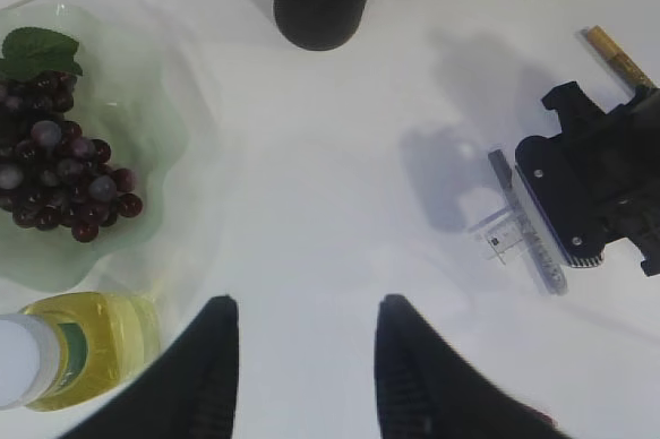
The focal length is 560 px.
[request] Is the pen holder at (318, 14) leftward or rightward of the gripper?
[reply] right
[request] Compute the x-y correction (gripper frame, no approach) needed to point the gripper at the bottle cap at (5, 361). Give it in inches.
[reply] left by 5.0 in / down by 3.2 in
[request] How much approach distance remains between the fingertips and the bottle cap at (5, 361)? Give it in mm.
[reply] roughly 95 mm
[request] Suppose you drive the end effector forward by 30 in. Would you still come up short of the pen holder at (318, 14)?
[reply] no
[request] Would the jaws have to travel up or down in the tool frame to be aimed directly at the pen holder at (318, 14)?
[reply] up
